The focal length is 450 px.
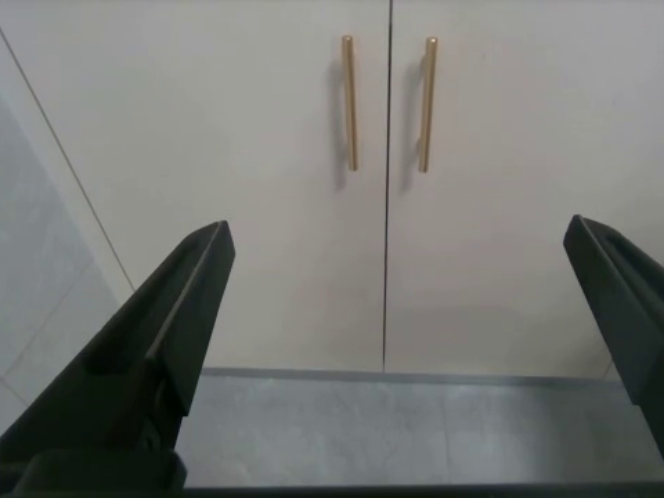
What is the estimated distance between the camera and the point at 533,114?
0.411 meters

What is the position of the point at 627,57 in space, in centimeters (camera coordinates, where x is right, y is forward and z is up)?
(25.5, 36.8, 16.6)

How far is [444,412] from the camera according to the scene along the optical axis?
0.772 metres

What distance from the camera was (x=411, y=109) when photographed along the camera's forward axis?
42.2cm

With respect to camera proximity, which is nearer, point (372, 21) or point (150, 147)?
point (372, 21)

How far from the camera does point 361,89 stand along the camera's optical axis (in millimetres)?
413

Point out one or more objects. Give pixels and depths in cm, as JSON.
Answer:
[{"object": "cabinet doors", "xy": [378, 180], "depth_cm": 47.8}]

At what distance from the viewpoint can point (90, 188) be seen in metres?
0.523

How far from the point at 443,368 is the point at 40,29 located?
654 millimetres

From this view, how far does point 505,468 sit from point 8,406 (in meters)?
0.675

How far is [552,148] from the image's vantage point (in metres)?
0.433

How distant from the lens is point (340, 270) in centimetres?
57.6

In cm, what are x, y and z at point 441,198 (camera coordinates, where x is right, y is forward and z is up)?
(12.1, 48.6, 5.5)

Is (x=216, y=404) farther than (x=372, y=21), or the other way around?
(x=216, y=404)

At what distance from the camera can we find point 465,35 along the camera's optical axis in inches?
14.64

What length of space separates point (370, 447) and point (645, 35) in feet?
2.197

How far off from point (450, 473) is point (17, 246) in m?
0.663

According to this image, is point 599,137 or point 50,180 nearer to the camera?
point 599,137
